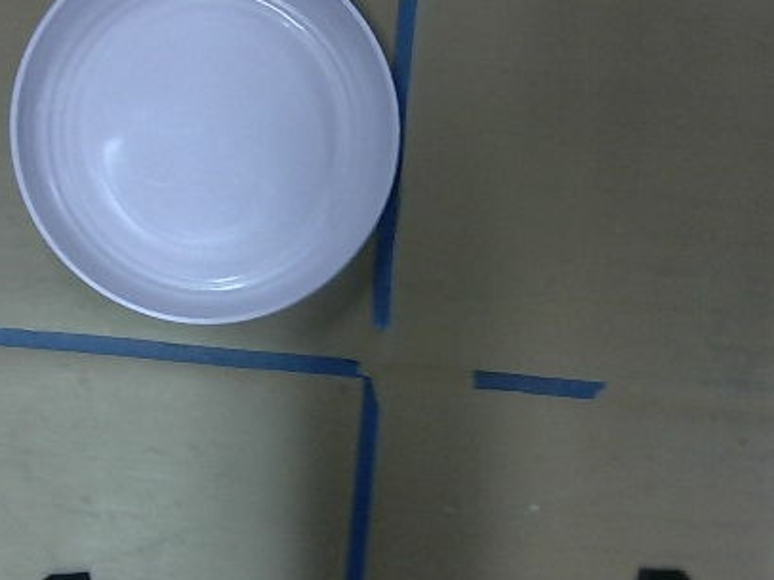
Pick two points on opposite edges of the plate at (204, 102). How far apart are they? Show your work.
True span ≈ 20.3 cm
Edges: (10, 128), (397, 128)
Apparent span = 397 − 10 = 387 px
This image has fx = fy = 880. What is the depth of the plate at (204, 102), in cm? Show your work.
Depth = focal length × true span / apparent span = 880 × 20.3 / 387 = 46.2 cm
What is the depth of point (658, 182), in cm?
49.6
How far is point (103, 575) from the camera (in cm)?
49.3
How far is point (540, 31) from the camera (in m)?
0.489
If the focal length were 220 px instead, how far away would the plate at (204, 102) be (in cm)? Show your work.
Depth = focal length × true span / apparent span = 220 × 20.3 / 387 = 11.5 cm
